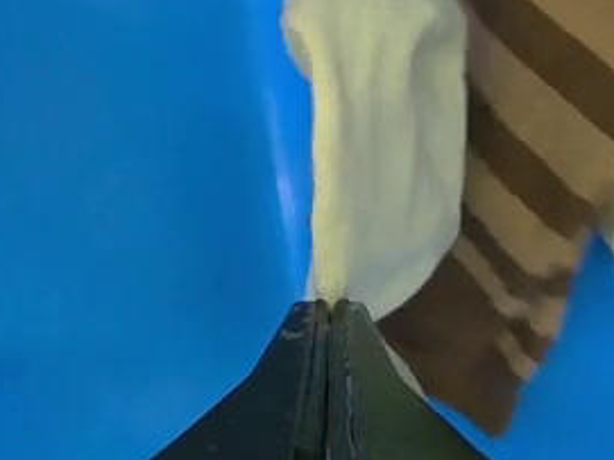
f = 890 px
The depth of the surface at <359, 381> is 4.2 in.
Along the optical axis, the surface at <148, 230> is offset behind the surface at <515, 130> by 1.4 in.
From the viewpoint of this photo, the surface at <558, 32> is 7.5 in away.
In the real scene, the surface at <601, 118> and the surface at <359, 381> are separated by 4.1 in, point to point.
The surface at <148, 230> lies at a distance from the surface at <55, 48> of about 2.1 in.
